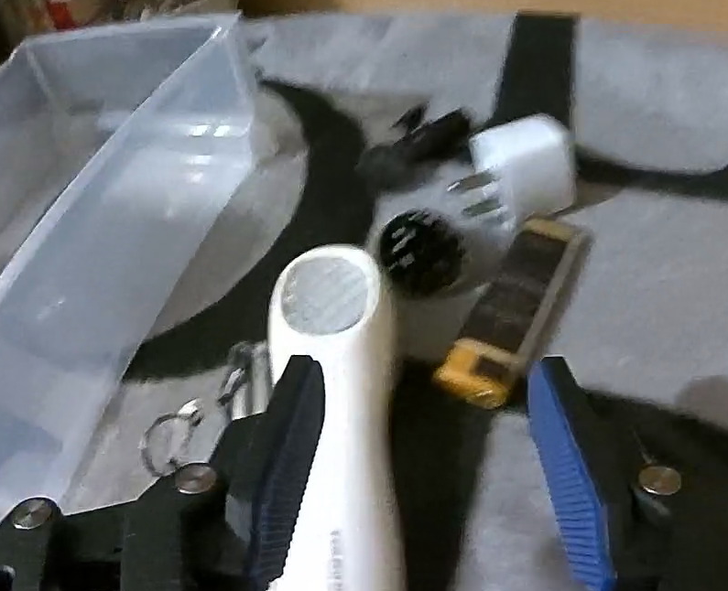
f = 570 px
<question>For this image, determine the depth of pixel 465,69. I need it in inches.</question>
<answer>Roughly 11.4 in.</answer>
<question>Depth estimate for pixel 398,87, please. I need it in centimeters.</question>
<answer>Roughly 29.1 cm.</answer>
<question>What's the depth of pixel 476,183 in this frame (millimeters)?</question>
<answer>Roughly 220 mm.</answer>
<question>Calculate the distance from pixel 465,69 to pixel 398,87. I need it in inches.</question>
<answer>Roughly 1.5 in.</answer>
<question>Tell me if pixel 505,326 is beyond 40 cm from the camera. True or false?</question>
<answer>False.</answer>
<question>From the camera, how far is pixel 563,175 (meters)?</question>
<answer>Roughly 0.202 m.</answer>
